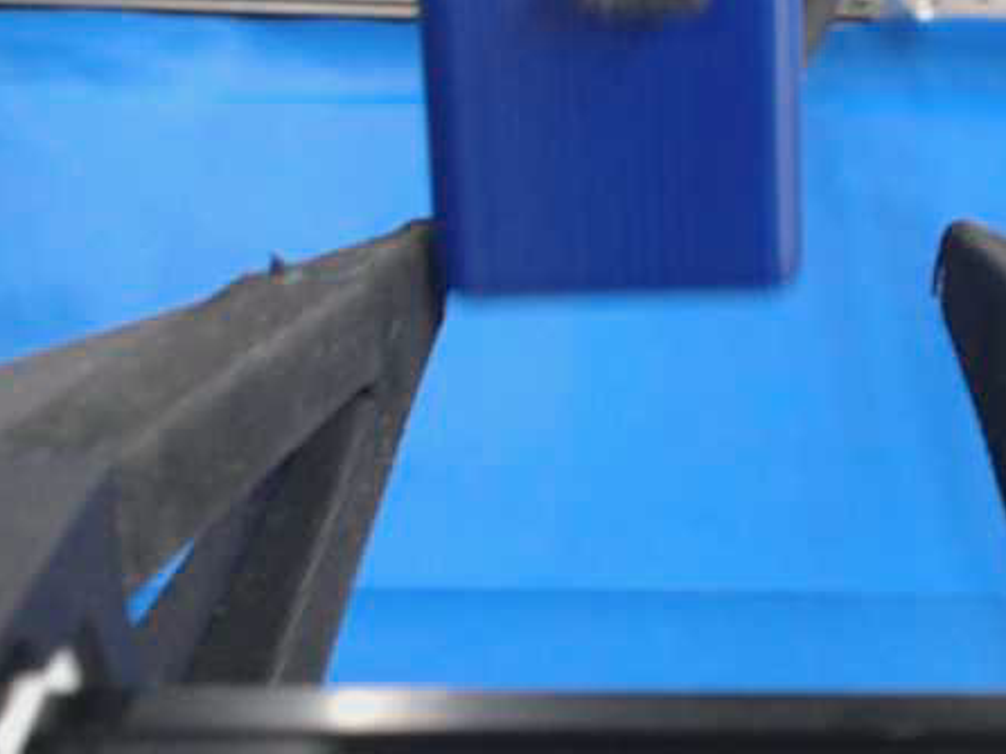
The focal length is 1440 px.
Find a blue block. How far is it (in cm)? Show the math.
Position in the image: (616, 154)
Edges: (430, 113), (797, 104)
Size in pixels = √((797 - 430)² + (113 - 104)²) = 367 px
Physical size ≈ 3.8 cm
Depth = focal length · physical size / size in pixels = 1440 · 3.8 / 367 = 14.9 cm
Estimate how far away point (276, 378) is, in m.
0.116
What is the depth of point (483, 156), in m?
0.149
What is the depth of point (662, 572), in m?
0.483
